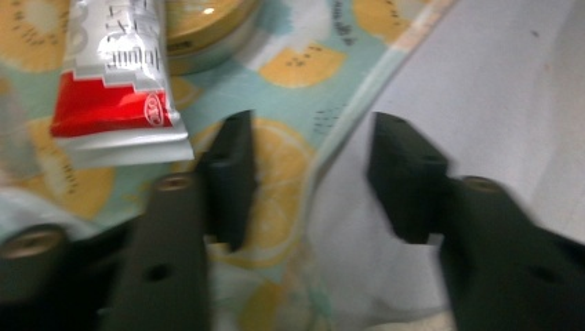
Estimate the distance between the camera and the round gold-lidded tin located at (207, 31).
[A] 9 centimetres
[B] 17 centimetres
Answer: [A]
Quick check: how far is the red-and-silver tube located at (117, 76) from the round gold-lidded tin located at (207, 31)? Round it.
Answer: 3 centimetres
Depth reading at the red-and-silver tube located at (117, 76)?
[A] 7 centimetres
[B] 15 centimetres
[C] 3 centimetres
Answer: [A]
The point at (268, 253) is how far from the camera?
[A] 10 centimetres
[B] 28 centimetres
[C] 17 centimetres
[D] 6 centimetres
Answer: [A]
